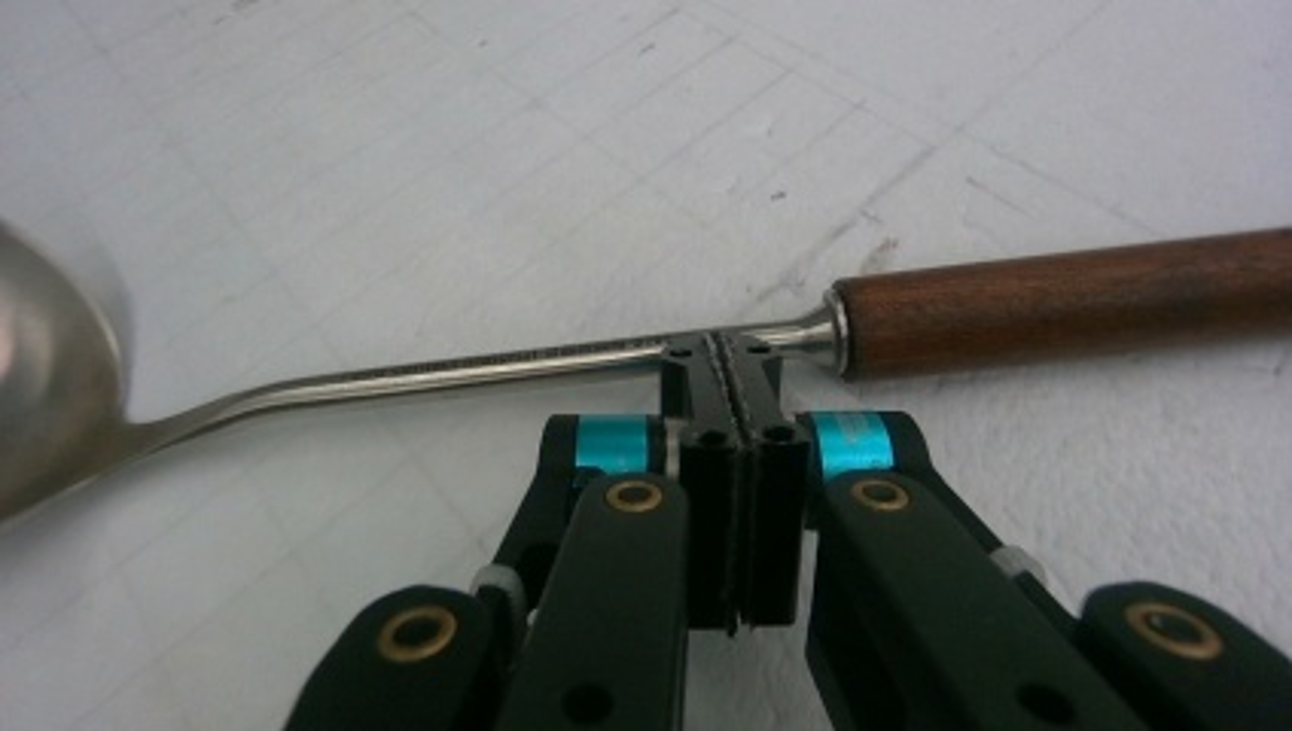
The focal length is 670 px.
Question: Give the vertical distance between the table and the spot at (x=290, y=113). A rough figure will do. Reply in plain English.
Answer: It's 0.00 m up.

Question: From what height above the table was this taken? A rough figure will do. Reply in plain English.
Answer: It's 0.10 m up.

